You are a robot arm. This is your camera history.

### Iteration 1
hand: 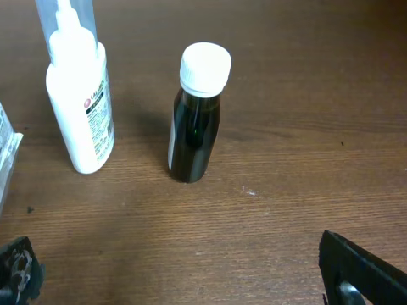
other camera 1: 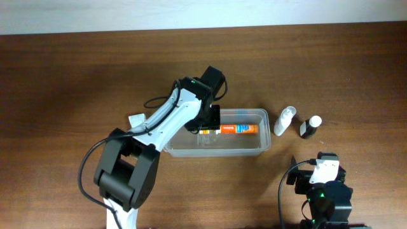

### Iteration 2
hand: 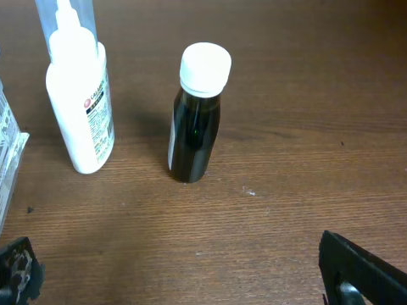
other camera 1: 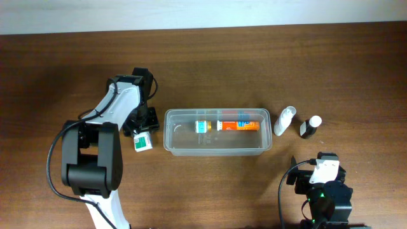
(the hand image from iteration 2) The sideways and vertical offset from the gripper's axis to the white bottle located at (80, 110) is 6 centimetres left and 2 centimetres up.
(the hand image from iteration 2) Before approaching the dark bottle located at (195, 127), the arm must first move 2 centimetres right and 1 centimetre up.
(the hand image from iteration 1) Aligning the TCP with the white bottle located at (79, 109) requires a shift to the left.
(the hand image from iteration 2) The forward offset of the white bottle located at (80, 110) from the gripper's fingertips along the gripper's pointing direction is 10 centimetres.
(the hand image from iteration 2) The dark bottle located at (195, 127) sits 19 centimetres from the camera.
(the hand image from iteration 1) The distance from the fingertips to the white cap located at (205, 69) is 11 centimetres.
